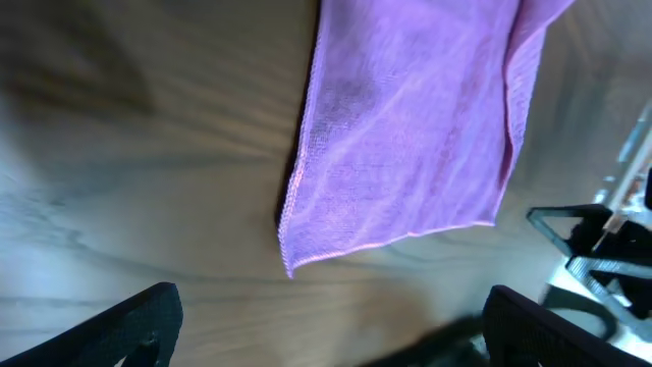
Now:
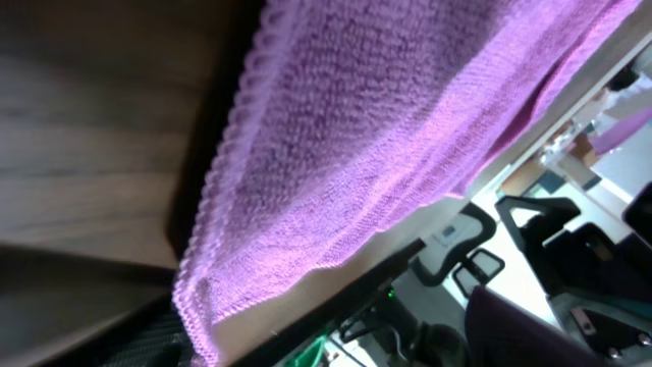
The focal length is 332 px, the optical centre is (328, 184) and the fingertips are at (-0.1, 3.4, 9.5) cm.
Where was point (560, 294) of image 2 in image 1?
[576, 258]
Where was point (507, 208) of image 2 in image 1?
[541, 219]
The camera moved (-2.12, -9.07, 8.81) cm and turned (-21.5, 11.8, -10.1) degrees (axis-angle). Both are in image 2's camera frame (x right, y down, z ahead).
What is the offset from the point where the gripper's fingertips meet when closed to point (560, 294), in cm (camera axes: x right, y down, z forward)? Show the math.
In image 1: (576, 258)
Lens distortion: small
Corrected for the turn = (576, 258) rotated by (21.5, -11.8, 10.1) degrees = (473, 162)
Disparity in y = 162 - 294 = -132 px
Pixels from centre = 162 - 184 = -22 px
Depth = (focal length · move down - pixels from centre · move ahead) / disparity = (332 · (-9.07) - (-22) · 8.81) / (-132) = (-3011.24 - (-193.82)) / (-132) = -2817.42 / (-132) = 21.3 cm
Right of the camera ≈ 15.1 cm
Down from the camera ≈ 7.2 cm
Offset = (right, down, depth) - fingertips = (15.1, 7.2, 21.3) - (-0.1, 3.4, 9.5) = (15.2, 3.8, 11.8) cm
Would the fingertips close on that exact spot? no
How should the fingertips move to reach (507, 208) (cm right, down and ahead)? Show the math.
In image 1: (541, 219)
Lens distortion: small
Corrected for the turn = (541, 219) rotated by (21.5, -11.8, 10.1) degrees = (459, 124)
Disparity in y = 124 - 208 = -84 px
Pixels from centre = 124 - 184 = -60 px
Depth = (focal length · move down - pixels from centre · move ahead) / disparity = (332 · (-9.07) - (-60) · 8.81) / (-84) = (-3011.24 - (-528.6)) / (-84) = -2482.64 / (-84) = 29.6 cm
Right of the camera ≈ 16.2 cm
Down from the camera ≈ 2.2 cm
Offset = (right, down, depth) - fingertips = (16.2, 2.2, 29.6) - (-0.1, 3.4, 9.5) = (16.3, -1.2, 20.1) cm
Would the fingertips close on that exact spot? no
